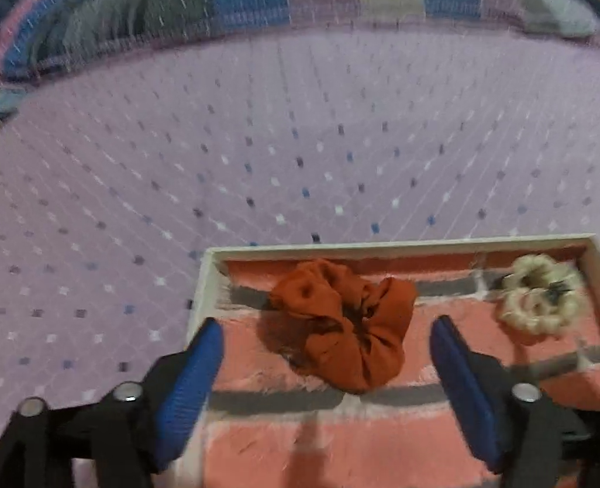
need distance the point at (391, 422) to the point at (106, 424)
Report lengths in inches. 7.1 in.
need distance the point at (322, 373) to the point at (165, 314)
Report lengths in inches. 5.1 in.
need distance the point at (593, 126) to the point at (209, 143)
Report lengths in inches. 23.1 in.
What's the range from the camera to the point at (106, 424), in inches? 2.6 in.
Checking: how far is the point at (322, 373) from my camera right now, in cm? 21.4 cm.
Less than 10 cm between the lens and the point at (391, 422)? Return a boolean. False
